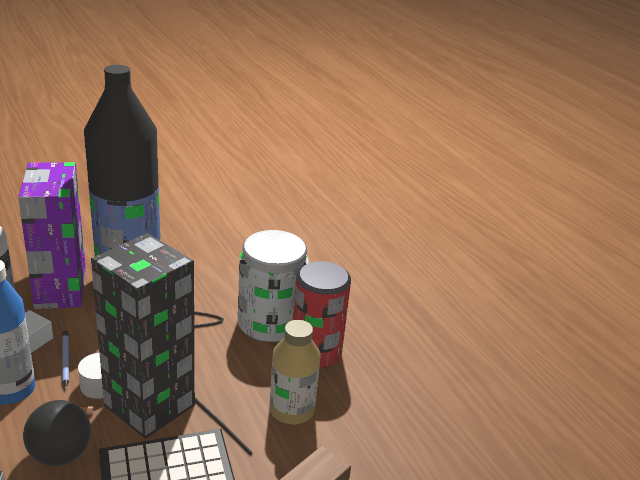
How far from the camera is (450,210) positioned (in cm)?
133.4

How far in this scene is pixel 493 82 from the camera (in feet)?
6.25

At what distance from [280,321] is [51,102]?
2.878 ft

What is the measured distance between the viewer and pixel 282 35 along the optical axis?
208.4 centimetres

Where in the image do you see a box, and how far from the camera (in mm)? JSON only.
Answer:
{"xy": [145, 332], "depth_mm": 770}

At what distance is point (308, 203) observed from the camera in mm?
1314

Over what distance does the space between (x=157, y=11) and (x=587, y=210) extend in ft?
4.48

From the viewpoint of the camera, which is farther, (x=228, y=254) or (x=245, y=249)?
(x=228, y=254)

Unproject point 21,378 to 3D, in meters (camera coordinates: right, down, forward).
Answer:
(-0.333, 0.155, 0.862)

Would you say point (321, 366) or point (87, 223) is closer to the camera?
point (321, 366)

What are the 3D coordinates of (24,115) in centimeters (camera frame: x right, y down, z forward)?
(-58.2, -24.5, 152.0)

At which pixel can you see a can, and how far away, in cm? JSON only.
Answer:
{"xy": [323, 306], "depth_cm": 90.6}

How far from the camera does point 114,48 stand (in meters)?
1.89

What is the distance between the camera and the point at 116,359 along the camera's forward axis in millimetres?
817

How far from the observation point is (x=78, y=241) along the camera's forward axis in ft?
3.33

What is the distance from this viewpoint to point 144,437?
0.84 meters

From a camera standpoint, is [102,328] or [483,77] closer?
[102,328]

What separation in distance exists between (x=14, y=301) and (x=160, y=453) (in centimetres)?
22.4

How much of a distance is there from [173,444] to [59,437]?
0.12 metres
